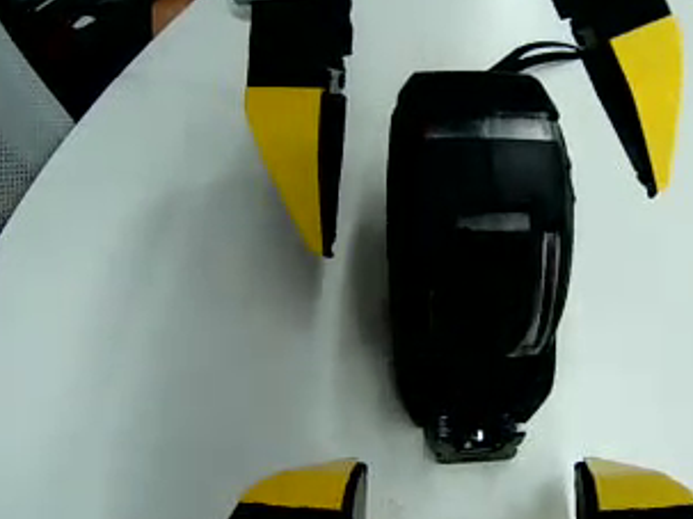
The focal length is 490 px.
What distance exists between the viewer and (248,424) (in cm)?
15.4

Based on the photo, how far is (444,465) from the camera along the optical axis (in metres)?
0.137

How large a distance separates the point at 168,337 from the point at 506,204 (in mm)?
139

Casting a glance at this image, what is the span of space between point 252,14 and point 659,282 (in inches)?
6.73

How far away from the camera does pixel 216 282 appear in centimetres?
19.3

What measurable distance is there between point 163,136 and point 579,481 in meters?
0.262

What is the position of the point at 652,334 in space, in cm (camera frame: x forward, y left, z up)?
(14.9, -10.9, -2.9)

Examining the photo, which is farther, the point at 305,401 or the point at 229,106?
the point at 229,106

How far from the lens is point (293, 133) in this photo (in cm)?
11.9

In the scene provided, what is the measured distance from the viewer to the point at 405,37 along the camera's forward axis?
0.985 ft

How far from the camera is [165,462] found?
148mm

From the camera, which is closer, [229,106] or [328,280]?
[328,280]

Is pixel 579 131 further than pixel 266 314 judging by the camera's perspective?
Yes

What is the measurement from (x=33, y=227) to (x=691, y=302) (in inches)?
12.76

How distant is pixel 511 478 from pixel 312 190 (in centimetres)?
10.2

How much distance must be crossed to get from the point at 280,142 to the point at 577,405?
121 millimetres

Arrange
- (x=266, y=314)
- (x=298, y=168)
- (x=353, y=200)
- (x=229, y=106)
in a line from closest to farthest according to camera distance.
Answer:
1. (x=298, y=168)
2. (x=266, y=314)
3. (x=353, y=200)
4. (x=229, y=106)

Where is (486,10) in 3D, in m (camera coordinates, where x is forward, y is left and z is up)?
(0.322, -0.099, 0.190)

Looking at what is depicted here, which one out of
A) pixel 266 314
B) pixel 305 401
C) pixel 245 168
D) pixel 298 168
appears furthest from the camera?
pixel 245 168

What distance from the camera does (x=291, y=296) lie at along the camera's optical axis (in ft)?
0.602

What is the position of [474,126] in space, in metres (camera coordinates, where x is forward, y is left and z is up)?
(0.103, -0.028, 0.030)

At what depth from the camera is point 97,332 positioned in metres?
0.185

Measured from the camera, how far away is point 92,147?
0.270m
